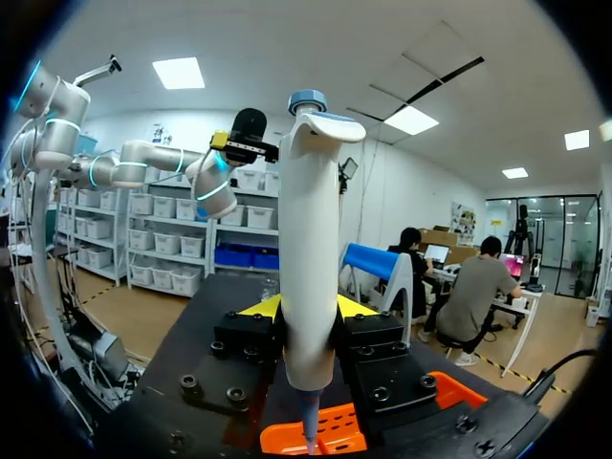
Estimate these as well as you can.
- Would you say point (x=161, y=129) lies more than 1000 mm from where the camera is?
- Yes
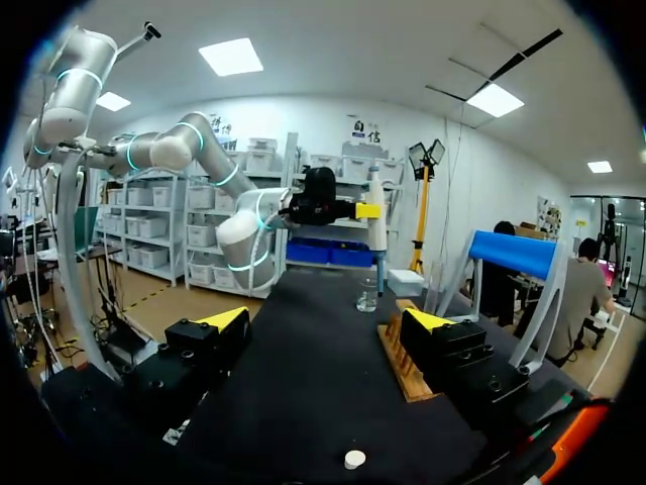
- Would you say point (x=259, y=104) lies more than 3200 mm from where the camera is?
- No
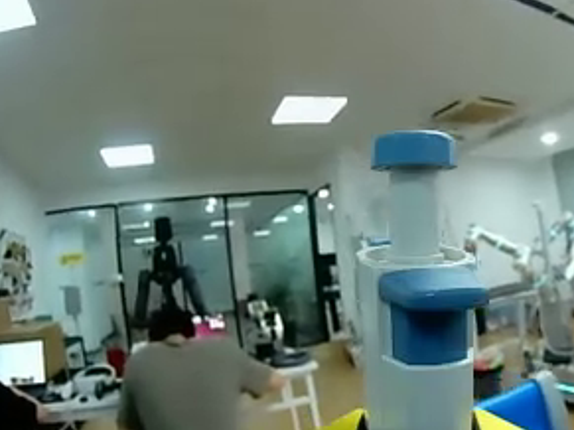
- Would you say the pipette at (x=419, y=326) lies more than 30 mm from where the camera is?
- Yes
